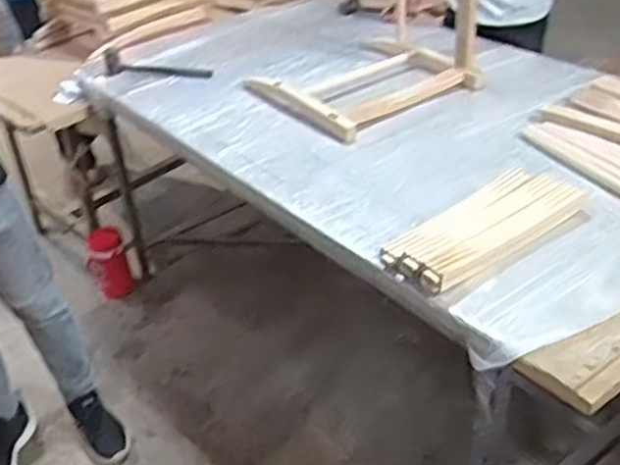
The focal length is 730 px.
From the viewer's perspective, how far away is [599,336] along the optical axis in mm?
1123

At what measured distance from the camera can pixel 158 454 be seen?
6.267 feet

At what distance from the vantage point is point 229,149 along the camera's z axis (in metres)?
1.716

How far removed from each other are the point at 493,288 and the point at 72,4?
1839 mm

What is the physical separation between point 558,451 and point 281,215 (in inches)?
39.38

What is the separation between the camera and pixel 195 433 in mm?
1994

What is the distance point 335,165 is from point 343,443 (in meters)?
0.804

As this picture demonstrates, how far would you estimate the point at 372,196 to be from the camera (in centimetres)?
146.0

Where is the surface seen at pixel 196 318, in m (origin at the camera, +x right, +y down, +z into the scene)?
(-0.340, 0.257, 2.169)

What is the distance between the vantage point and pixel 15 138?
2.580 m

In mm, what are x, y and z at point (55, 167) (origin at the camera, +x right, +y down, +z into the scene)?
(-958, -245, 2678)

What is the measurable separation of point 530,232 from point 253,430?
1036 millimetres

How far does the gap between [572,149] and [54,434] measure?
1480mm

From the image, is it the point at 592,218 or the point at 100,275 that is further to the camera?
the point at 100,275

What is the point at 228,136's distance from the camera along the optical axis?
1.777 meters

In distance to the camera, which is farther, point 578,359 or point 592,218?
point 592,218

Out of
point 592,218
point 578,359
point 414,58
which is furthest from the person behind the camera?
point 414,58

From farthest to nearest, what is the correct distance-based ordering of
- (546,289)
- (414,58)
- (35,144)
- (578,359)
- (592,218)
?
(35,144)
(414,58)
(592,218)
(546,289)
(578,359)

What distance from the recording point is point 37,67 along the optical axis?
2.155 m

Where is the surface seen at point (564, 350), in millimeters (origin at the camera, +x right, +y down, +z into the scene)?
(372, 173, 1100)

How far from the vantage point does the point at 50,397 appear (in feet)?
6.452

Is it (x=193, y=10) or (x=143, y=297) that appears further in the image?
(x=143, y=297)

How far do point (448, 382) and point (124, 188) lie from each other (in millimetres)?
1239
